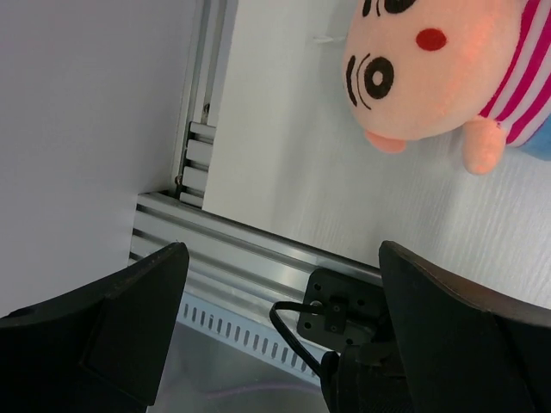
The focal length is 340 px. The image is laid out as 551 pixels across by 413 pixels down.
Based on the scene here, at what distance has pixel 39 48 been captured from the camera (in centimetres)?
23.9

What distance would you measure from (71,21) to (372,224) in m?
0.29

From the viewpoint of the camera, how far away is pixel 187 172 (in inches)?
14.48

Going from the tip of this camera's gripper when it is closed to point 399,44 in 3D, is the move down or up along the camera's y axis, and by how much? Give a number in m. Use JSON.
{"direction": "up", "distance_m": 0.109}

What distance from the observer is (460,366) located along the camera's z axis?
0.262 ft

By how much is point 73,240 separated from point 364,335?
283mm

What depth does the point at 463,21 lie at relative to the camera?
16.9cm

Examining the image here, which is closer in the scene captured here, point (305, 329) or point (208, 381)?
point (305, 329)

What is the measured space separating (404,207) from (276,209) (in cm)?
11.5

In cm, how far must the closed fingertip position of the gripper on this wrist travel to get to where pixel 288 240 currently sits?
17.8

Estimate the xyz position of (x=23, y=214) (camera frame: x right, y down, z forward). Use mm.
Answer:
(-203, 6, 264)

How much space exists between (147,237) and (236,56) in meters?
0.22

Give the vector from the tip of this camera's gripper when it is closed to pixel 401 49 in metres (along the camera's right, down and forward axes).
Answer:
(0.066, -0.106, 0.035)

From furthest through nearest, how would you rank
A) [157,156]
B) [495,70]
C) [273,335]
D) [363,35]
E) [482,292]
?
[157,156] > [273,335] > [363,35] > [495,70] > [482,292]

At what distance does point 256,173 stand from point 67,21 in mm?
189

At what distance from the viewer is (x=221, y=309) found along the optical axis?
1.169 feet

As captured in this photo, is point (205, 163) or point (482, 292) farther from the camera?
point (205, 163)

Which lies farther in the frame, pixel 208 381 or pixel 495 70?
pixel 208 381

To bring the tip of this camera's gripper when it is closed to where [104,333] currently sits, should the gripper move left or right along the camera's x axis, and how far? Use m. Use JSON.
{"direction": "left", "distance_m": 0.044}

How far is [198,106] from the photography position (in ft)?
1.17

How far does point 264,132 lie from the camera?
315 millimetres

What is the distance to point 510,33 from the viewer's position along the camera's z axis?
6.92 inches

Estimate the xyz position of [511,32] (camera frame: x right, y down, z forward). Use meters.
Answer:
(0.123, -0.092, 0.176)

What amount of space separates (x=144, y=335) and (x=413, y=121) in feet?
0.60

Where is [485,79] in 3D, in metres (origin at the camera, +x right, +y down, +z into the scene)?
(0.113, -0.070, 0.183)

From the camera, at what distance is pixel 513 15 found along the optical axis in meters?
0.17

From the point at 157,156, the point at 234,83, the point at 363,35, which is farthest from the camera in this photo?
the point at 157,156
